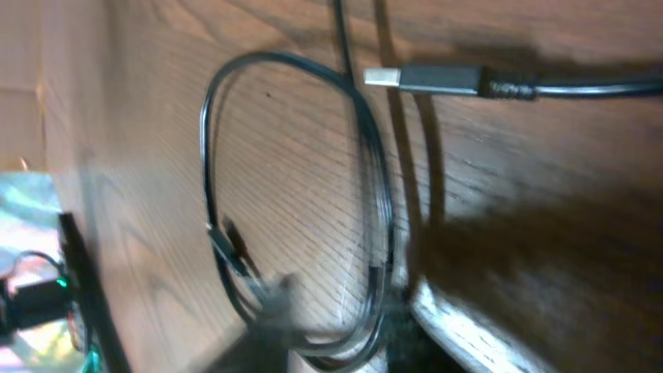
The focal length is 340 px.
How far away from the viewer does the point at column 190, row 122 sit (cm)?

21.5 centimetres

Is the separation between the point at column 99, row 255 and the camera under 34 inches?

yep

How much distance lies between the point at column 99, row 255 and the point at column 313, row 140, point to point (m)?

0.468 metres

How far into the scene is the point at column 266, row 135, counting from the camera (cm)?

15.6 centimetres

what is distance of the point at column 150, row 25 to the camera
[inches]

9.8 inches

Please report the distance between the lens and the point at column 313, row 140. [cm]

13.3 centimetres

